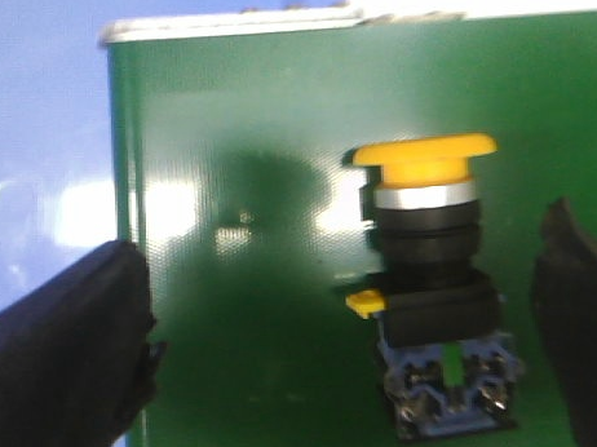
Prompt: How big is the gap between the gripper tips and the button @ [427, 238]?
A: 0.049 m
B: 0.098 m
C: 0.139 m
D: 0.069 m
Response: A

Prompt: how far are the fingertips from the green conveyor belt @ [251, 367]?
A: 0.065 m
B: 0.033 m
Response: A

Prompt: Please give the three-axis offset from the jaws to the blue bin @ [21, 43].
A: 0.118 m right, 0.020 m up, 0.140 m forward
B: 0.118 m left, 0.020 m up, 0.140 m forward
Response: B

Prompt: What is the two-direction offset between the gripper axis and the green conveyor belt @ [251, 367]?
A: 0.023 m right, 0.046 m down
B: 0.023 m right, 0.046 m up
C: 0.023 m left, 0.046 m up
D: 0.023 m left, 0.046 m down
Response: D

